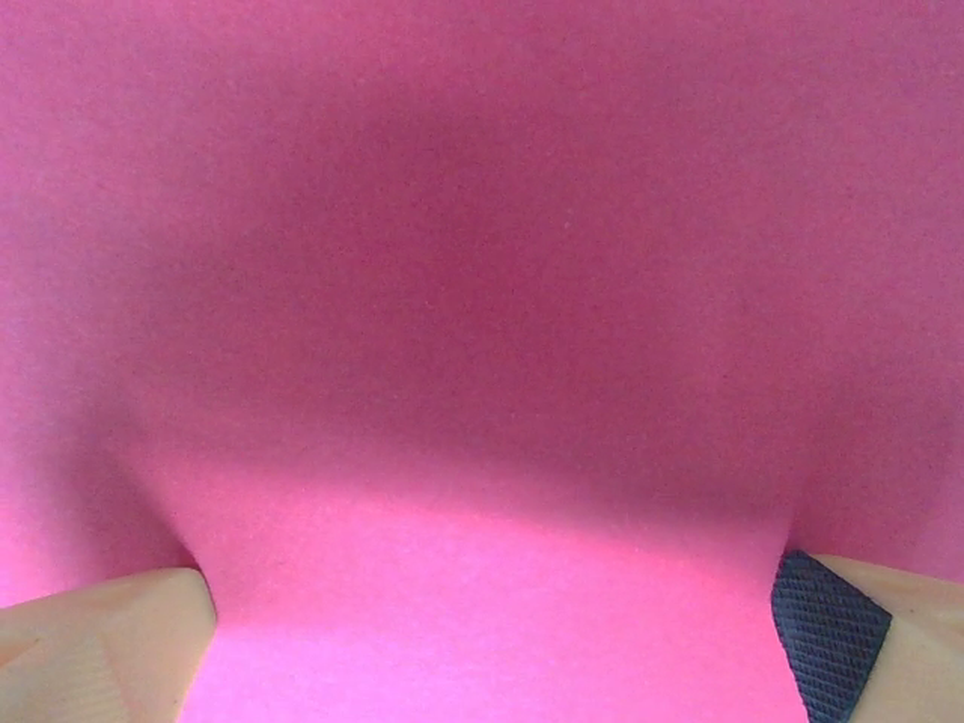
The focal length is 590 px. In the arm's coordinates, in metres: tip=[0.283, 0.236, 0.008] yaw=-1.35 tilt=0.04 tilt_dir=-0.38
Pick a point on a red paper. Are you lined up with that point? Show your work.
Red paper: pixel (482, 302)
Going straight down, the gripper lands at: (493, 585)
Offset right in the picture ≈ -0.001 m
Offset up in the picture ≈ 0.047 m
Picture right, in the arm's axes = (cos(yaw), sin(yaw)) = (cos(-1.35), sin(-1.35)) = (0.219, -0.976)
Picture up, in the arm's axes = (-sin(yaw), cos(yaw)) = (0.976, 0.219)
Move = offset right × picture right + offset up × picture up = -0.001 × (0.219, -0.976) + 0.047 × (0.976, 0.219) = (0.046, 0.011) m
New position = tip + move = (0.283, 0.236) + (0.046, 0.011) = (0.329, 0.247) m
Distance to move = √(0.046² + 0.011²) = 0.047 m
Lined up (within 0.02 m)? 0.047 ≥ 0.02, so no
